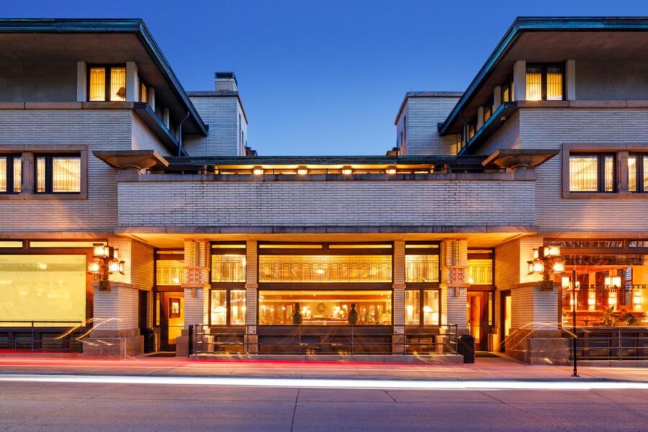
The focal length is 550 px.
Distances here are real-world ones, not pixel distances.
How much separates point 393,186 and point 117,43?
1077 centimetres

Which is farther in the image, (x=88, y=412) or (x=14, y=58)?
(x=14, y=58)

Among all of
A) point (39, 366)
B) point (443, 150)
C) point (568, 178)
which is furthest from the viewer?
point (443, 150)

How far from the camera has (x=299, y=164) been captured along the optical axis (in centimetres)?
2186

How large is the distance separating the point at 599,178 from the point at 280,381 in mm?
13475

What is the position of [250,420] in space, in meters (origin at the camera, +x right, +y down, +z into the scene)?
(-1.33, 3.72, 10.02)

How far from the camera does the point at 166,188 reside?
18984mm

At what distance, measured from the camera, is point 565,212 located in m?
19.5

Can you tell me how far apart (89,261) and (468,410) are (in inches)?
585

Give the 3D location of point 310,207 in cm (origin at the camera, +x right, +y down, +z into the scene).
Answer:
(-46, -29, 1906)

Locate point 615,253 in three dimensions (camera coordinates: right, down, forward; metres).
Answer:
(10.39, 1.35, 19.62)

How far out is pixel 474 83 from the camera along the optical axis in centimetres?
2327

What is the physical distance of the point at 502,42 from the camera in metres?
19.6

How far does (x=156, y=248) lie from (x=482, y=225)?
12.9 m

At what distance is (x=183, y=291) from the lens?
22.0m

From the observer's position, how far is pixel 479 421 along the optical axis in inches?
402

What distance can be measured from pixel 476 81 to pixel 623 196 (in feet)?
24.2

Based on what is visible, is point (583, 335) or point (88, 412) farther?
point (583, 335)

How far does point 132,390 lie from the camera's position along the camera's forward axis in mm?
13039

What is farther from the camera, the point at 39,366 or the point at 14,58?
the point at 14,58

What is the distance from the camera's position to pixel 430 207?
1892 cm

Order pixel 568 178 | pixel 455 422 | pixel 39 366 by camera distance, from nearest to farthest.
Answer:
pixel 455 422
pixel 39 366
pixel 568 178

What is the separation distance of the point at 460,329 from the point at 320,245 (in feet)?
19.5
